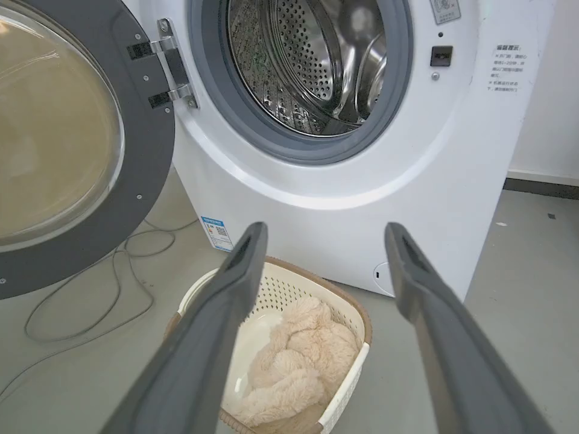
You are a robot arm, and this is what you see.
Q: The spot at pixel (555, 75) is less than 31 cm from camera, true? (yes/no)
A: no
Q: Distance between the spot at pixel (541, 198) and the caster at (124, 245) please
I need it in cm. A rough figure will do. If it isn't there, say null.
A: null
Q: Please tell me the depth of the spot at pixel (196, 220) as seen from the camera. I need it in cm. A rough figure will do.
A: 99 cm
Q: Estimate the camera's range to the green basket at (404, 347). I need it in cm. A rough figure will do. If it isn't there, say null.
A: null
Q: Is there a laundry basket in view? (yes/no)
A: yes
